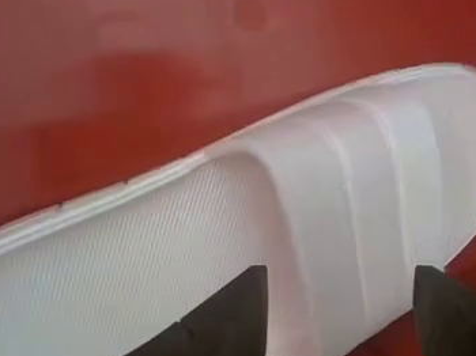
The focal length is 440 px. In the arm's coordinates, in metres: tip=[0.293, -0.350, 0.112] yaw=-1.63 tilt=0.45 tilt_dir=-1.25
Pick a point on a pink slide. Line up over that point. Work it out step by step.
Pink slide: pixel (250, 246)
Where the gripper would land: (251, 239)
Offset right in the picture ≈ 0.001 m
Offset up in the picture ≈ -0.004 m
Picture right, in the arm's axes = (cos(yaw), sin(yaw)) = (cos(-1.63), sin(-1.63)) = (-0.059, -0.998)
Picture up, in the arm's axes = (-sin(yaw), cos(yaw)) = (0.998, -0.059)
Move = offset right · picture right + offset up · picture up = 0.001 · (-0.059, -0.998) + (-0.004) · (0.998, -0.059) = (-0.004, -0.001) m
Goal = tip + move = (0.293, -0.350) + (-0.004, -0.001) = (0.289, -0.351) m
Length of the move = √((-0.004)² + (-0.001)²) = 0.004 m
Lined up to begin with (within 0.02 m)? 0.004 < 0.02, so yes
